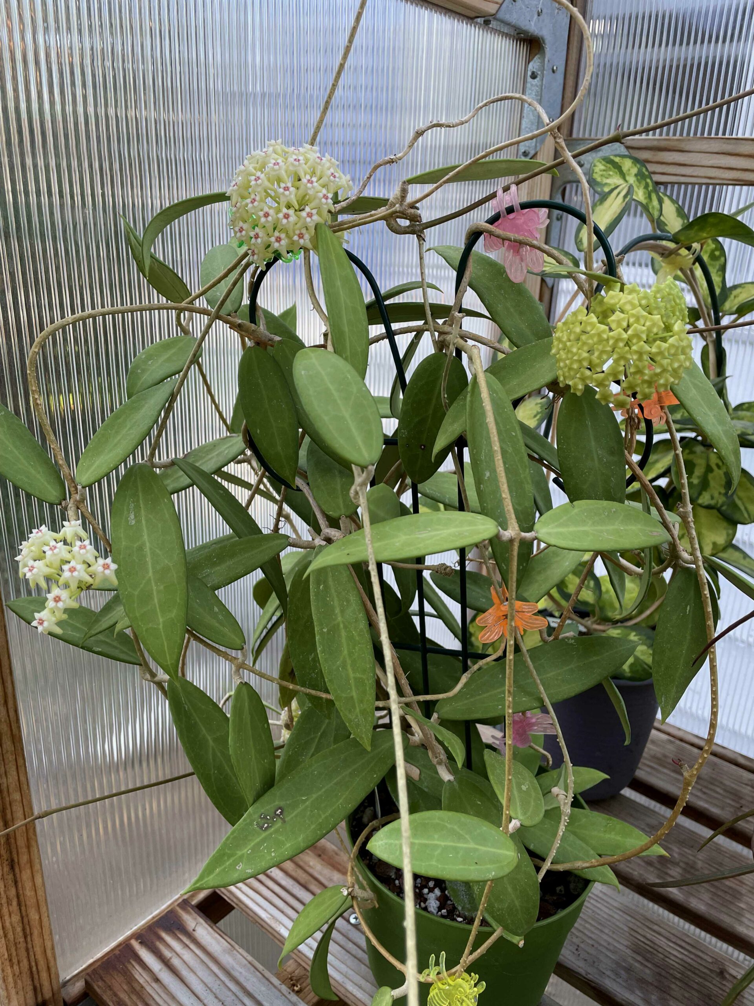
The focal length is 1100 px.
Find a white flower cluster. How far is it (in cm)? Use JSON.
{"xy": [284, 199], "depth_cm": 61.8}
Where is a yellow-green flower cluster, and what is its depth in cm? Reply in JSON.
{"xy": [625, 342], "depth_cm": 59.2}
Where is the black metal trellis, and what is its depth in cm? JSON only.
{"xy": [462, 441], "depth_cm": 68.5}
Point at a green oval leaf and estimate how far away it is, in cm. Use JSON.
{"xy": [151, 563], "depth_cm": 61.3}
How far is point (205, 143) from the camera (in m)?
0.896
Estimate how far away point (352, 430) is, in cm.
54.9
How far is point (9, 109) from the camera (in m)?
0.731
